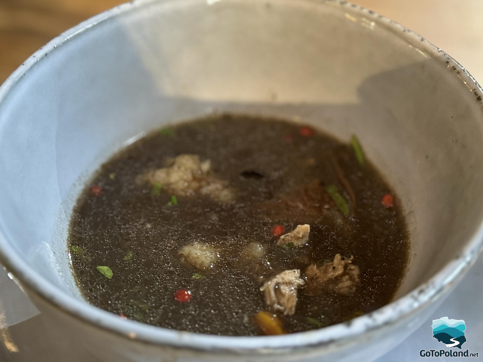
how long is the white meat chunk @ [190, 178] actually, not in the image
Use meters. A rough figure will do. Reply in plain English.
The real-world length of the white meat chunk @ [190, 178] comes to approximately 0.03 meters.
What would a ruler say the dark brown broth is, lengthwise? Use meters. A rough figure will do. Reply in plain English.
Lengthwise, the dark brown broth comes in at around 0.11 meters.
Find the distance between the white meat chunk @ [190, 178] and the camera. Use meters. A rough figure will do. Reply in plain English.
By my estimate, the white meat chunk @ [190, 178] is 0.26 meters from the camera.
